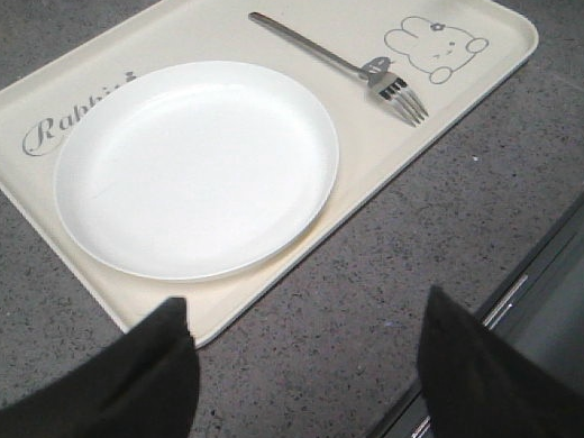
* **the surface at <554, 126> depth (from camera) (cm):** 38
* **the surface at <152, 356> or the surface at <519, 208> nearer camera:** surface at <152, 356>
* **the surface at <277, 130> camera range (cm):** 39
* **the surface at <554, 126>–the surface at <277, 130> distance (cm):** 19
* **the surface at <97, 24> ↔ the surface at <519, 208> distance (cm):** 38
